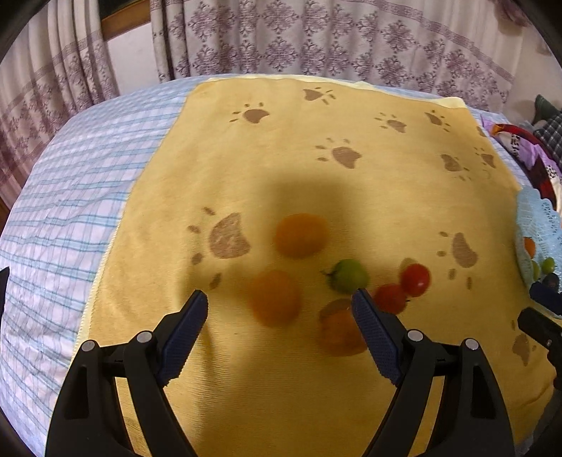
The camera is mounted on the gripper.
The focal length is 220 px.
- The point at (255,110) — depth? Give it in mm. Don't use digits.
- Three hundred fifteen millimetres.
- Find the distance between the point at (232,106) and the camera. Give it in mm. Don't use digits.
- Three hundred twenty-one millimetres.
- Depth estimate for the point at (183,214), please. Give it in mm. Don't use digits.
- One hundred ninety millimetres.
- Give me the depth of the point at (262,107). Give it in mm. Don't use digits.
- Three hundred nineteen millimetres.
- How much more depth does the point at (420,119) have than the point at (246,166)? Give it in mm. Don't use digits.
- Ninety-seven millimetres.
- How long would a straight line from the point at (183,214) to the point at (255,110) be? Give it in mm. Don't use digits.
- Two hundred twenty-three millimetres.
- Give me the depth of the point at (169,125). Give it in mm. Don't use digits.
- Three hundred ten millimetres.
